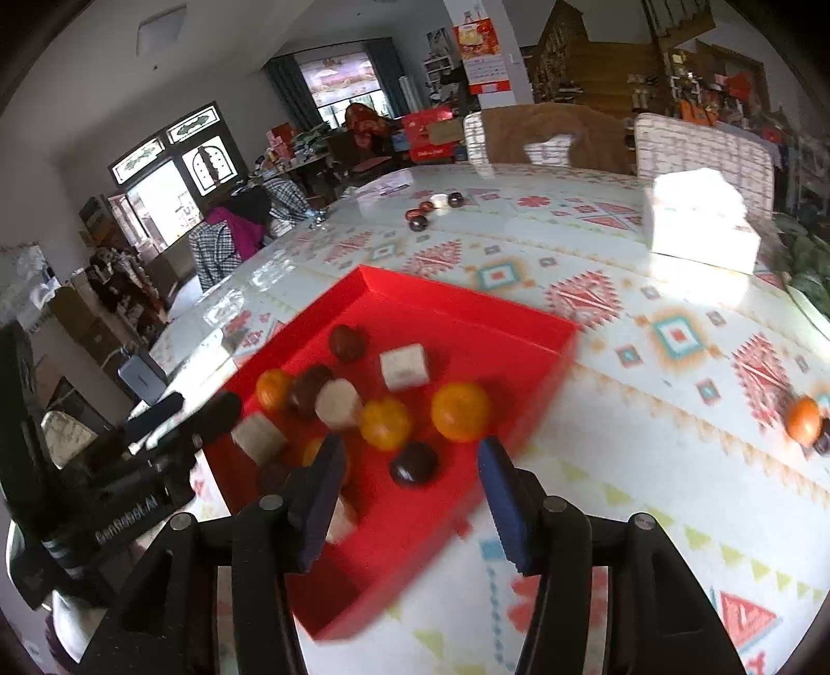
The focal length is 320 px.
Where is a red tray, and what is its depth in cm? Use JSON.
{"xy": [517, 350], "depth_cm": 22.9}
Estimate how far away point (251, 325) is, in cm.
40.4
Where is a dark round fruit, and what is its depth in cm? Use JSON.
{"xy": [416, 462], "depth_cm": 16.9}
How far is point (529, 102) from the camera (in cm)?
181.6
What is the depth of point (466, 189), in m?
0.533
